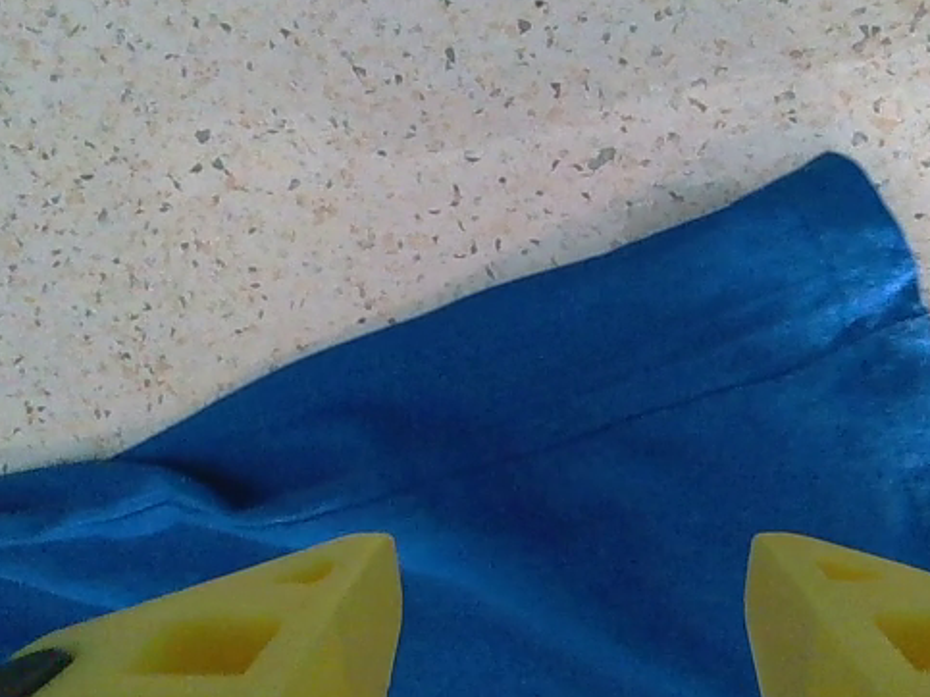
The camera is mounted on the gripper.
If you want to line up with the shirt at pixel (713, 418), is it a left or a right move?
The answer is right.
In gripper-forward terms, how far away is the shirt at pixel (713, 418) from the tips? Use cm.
About 8cm along the axis.
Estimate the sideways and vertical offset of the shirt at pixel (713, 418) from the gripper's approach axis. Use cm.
Go 4cm right and 4cm down.
